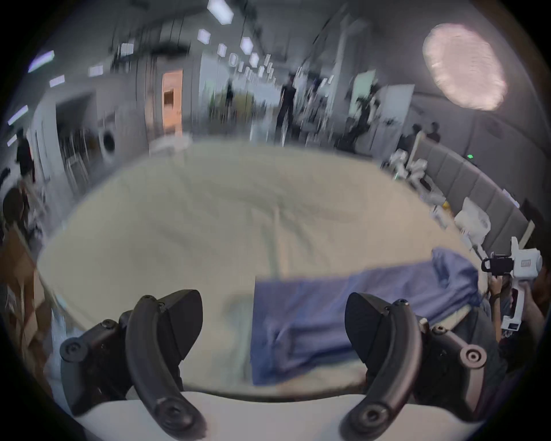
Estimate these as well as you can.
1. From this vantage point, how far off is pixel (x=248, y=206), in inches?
16.8 in
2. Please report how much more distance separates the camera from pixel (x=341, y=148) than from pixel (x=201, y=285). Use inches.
87.6 in
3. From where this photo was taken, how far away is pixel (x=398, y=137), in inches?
80.5 in
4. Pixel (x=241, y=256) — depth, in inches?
11.9 in
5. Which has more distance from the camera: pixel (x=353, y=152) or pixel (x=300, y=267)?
pixel (x=353, y=152)
